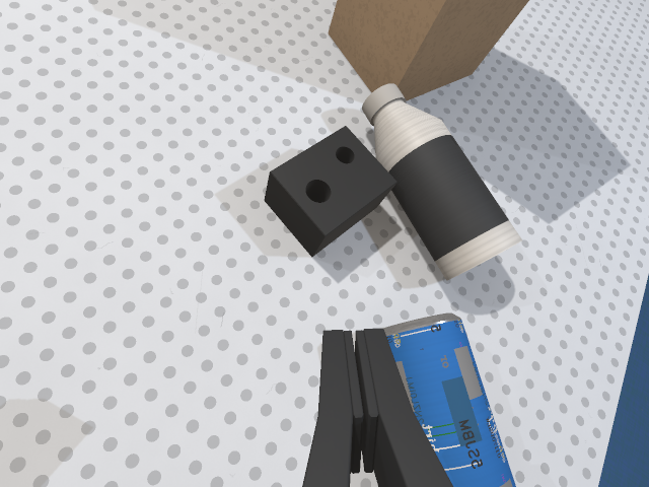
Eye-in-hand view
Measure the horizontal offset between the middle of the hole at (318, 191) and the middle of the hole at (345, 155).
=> 3 cm
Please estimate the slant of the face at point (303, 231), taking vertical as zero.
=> 0 deg
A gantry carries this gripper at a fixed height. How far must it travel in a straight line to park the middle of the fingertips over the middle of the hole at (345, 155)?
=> 13 cm
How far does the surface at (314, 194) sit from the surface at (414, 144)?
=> 7 cm
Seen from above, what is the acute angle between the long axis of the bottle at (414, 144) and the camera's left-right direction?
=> 61 deg
